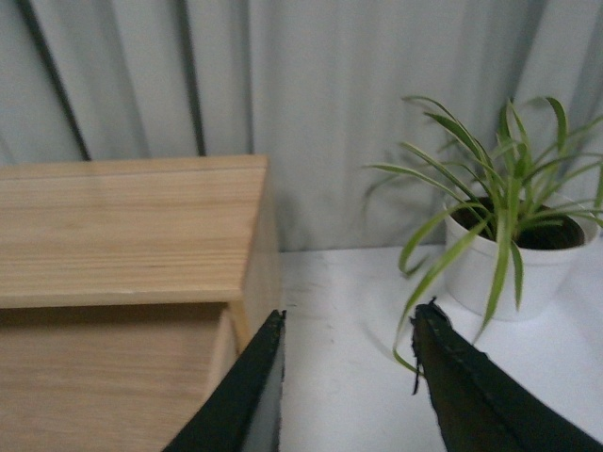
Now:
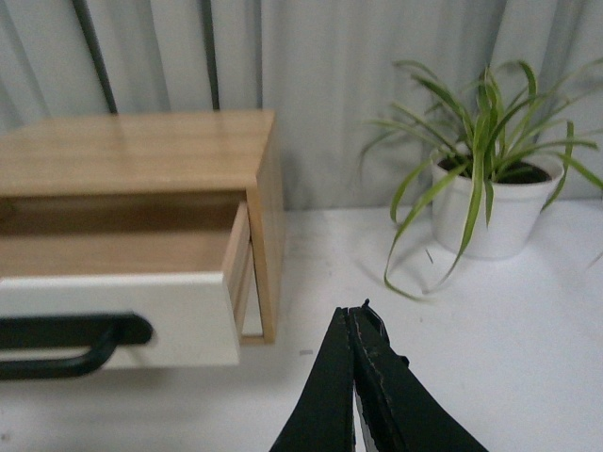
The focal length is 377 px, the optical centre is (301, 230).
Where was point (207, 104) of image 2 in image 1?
[191, 143]
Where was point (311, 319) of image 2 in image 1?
[311, 407]
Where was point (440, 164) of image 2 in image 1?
[457, 215]
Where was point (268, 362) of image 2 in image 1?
out of view
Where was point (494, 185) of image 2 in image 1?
[521, 250]
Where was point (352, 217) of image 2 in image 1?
[356, 260]
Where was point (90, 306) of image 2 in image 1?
out of view
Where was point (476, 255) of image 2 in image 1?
[496, 316]
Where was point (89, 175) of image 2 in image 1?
[33, 281]
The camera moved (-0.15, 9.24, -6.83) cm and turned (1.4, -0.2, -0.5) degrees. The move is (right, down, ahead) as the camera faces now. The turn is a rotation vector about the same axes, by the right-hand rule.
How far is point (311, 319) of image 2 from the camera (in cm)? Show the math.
Same point in image 1: (311, 407)
Lens distortion: small
Without the rotation = (311, 407) rotated by (-1.4, 0.2, 0.5) degrees = (311, 418)
Shift in y = 418 - 319 = 99 px
Pixels from centre = 418 - 230 = 188 px
Depth = (focal length · move down - pixels from centre · move ahead) / shift = (377 · 9.24 - 188 · (-6.83)) / 99 = (3483.48 - (-1284.04)) / 99 = 4767.52 / 99 = 48.2 cm
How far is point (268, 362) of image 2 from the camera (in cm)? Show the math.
Same point in image 1: out of view, so can't triangulate
Depth ≈ 41.6 cm
